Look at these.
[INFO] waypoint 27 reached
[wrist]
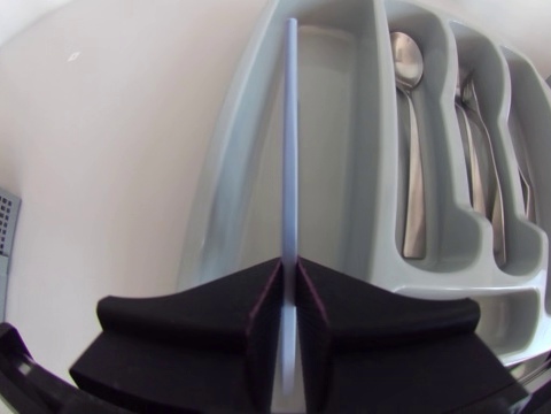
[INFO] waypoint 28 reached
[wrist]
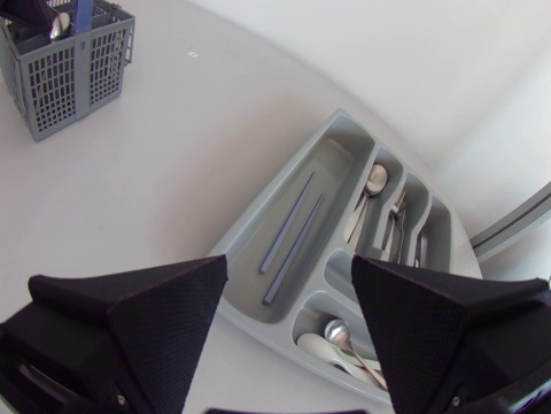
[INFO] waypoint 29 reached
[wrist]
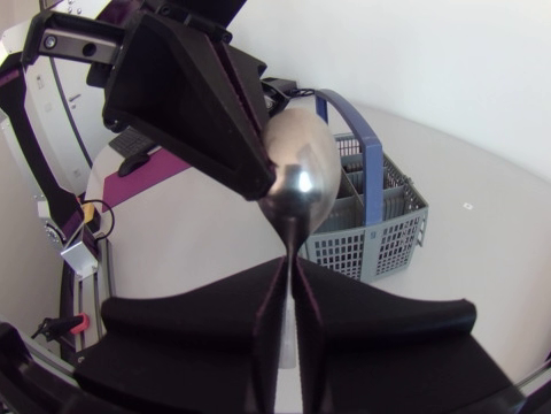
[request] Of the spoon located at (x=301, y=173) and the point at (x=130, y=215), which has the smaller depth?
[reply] The spoon located at (x=301, y=173)
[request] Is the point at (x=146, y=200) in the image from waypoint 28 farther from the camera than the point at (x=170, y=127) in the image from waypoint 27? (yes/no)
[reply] Yes
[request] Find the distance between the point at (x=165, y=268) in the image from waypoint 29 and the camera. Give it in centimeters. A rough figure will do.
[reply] 42 cm
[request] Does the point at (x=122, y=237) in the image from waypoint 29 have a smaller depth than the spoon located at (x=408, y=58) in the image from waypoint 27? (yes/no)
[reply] No
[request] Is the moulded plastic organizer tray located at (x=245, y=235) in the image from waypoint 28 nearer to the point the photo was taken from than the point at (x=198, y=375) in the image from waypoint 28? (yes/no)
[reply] No
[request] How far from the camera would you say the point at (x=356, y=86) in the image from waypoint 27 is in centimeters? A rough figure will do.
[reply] 18 cm
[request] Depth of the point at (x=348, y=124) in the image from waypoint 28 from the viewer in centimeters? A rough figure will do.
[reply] 40 cm
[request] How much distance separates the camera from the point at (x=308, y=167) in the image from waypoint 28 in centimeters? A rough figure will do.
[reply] 38 cm
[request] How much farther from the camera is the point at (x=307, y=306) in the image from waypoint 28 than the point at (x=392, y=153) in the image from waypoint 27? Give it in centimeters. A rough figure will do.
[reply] 13 cm
